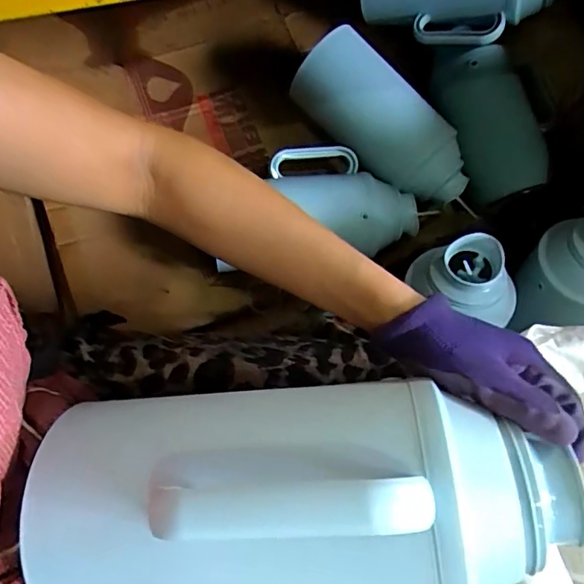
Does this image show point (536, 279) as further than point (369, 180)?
No

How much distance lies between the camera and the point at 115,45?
91.4cm

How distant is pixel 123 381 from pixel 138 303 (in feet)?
1.442

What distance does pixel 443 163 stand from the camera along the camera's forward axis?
83.8cm

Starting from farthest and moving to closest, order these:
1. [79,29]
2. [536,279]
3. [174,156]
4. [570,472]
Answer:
1. [79,29]
2. [536,279]
3. [174,156]
4. [570,472]

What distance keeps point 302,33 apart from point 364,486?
3.010ft

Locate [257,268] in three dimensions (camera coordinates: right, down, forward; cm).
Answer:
(-2.8, -1.9, 39.7)

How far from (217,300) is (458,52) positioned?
0.611m

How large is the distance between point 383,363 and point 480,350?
0.343ft

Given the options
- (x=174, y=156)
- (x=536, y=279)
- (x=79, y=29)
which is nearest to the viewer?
(x=174, y=156)

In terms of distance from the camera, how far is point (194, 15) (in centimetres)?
98.1

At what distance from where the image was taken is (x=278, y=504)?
0.844 ft

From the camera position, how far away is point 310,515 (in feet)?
0.818

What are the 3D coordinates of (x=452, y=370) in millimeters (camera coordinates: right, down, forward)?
(106, 52, 338)

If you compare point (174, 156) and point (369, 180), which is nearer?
point (174, 156)

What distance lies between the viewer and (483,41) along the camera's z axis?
0.870m

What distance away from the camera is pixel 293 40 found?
972 mm

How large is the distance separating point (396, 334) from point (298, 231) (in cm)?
10.3

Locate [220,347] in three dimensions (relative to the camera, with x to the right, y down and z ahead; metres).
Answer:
(-0.069, 0.053, 0.473)

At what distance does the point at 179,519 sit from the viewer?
0.260 metres

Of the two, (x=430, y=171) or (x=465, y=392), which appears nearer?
(x=465, y=392)

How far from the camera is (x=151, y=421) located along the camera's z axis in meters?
0.354

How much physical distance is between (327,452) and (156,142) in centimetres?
25.0
